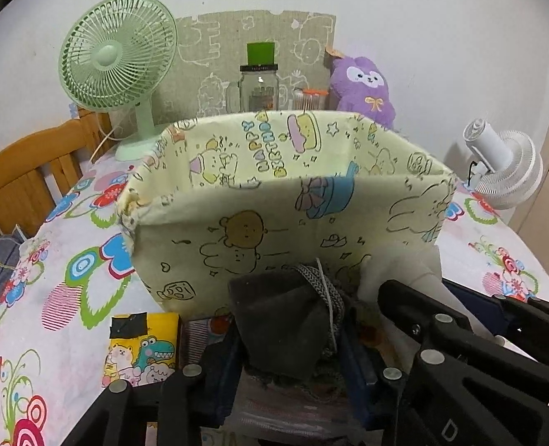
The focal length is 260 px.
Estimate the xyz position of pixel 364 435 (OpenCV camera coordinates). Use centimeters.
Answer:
(4.0, 9.5, 8.0)

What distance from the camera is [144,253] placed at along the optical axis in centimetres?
11.5

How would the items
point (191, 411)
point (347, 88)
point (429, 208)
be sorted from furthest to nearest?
1. point (347, 88)
2. point (429, 208)
3. point (191, 411)

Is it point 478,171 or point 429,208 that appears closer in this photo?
point 429,208

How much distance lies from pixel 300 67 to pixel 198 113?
0.875ft

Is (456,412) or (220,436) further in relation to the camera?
(220,436)

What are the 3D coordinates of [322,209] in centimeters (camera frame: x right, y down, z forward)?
(2.3, -0.6, 11.9)

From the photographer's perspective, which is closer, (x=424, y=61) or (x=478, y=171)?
(x=424, y=61)

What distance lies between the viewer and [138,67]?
30.4 cm

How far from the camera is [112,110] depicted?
347mm

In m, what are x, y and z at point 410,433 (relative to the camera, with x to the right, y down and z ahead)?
(0.033, 0.051, 0.039)

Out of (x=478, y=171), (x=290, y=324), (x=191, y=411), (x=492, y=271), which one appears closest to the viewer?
(x=191, y=411)

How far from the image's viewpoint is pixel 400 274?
118mm

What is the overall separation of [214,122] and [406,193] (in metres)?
0.181

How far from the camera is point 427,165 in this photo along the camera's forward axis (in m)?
0.151

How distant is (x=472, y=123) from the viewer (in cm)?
54.2

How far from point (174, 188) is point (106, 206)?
0.602 ft

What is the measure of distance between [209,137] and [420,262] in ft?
0.678

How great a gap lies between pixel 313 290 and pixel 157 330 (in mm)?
97

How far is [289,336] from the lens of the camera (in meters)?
0.097

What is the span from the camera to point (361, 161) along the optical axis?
0.238 m

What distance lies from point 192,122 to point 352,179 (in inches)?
6.79

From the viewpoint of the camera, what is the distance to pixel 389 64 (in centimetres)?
53.0
